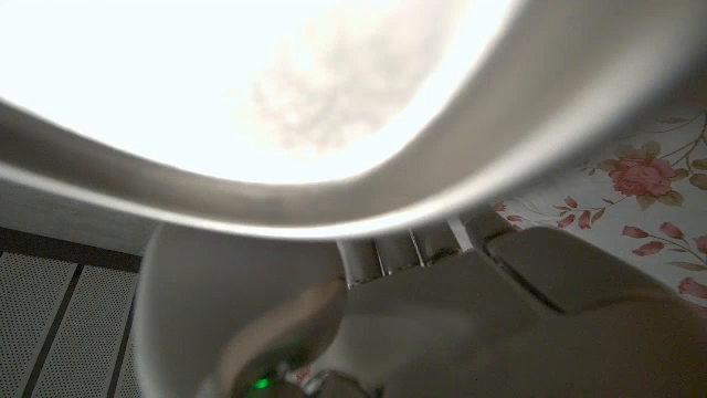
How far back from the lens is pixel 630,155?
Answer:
338 millimetres
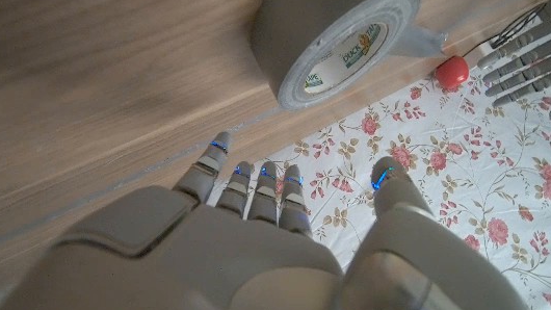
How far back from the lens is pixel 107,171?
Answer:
271 millimetres
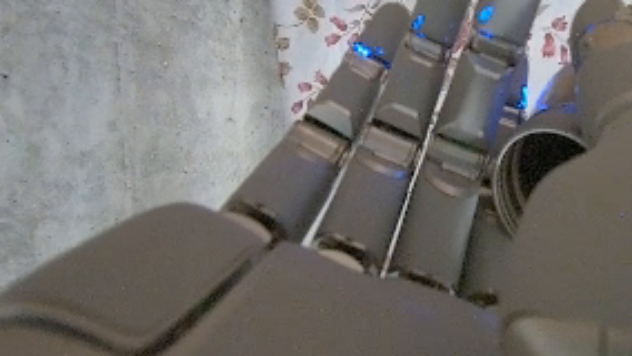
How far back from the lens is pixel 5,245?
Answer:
503 millimetres
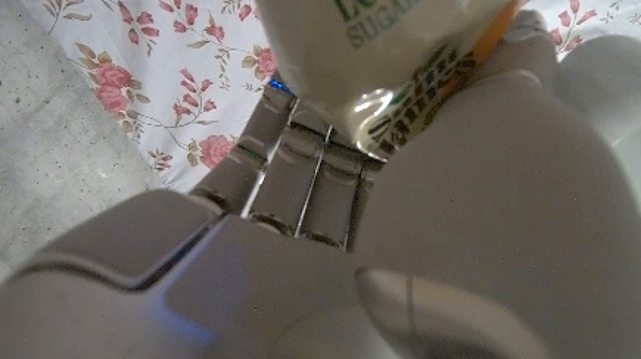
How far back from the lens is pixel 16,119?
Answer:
557 millimetres
